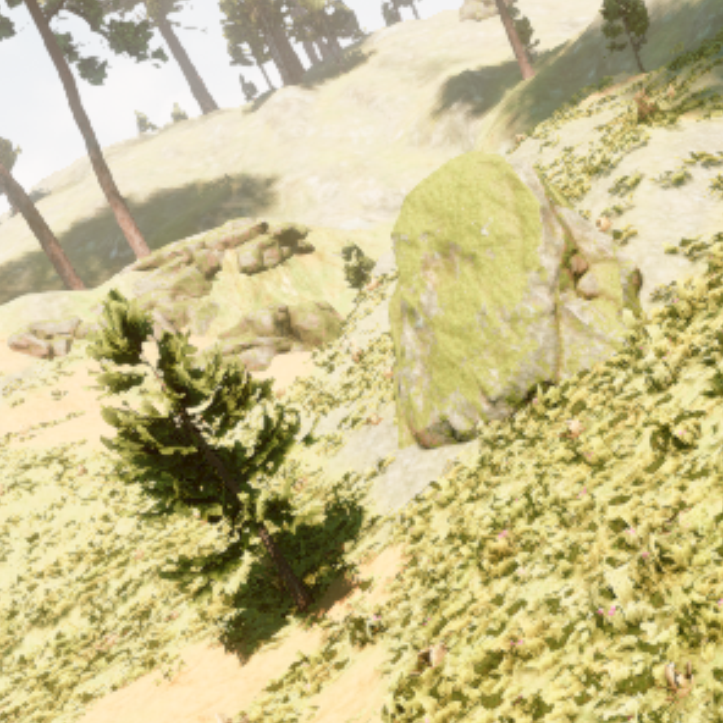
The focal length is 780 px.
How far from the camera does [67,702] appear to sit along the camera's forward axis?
16.1m

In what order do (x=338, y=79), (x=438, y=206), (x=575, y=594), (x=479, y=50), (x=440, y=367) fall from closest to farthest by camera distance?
1. (x=575, y=594)
2. (x=440, y=367)
3. (x=438, y=206)
4. (x=479, y=50)
5. (x=338, y=79)

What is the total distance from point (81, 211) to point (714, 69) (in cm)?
5726

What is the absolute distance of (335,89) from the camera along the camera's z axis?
6827 centimetres

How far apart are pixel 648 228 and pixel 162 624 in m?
13.1

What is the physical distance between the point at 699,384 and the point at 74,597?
15419 millimetres

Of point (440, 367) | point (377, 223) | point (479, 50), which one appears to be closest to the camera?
point (440, 367)

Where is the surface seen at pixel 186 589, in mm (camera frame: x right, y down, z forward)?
(-3668, 5076, 17849)

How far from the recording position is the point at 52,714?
51.7 ft

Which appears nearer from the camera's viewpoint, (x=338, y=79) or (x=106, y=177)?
(x=106, y=177)

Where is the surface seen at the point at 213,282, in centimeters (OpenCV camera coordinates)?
(-686, -372, 4174)

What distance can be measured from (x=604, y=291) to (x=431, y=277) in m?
3.69

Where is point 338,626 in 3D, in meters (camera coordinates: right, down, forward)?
(-0.32, 4.30, 12.58)

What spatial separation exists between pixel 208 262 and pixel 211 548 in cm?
2482

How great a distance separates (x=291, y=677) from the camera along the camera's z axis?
12.3m

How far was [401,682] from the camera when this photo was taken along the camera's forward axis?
987 cm

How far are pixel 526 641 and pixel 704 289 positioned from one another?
7.21 meters

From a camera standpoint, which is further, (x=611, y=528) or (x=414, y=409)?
(x=414, y=409)

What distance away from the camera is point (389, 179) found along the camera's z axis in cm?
5205

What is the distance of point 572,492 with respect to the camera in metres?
10.7

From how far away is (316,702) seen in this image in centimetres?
1119

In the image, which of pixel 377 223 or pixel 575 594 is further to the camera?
pixel 377 223

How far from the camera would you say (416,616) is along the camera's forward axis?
36.3ft
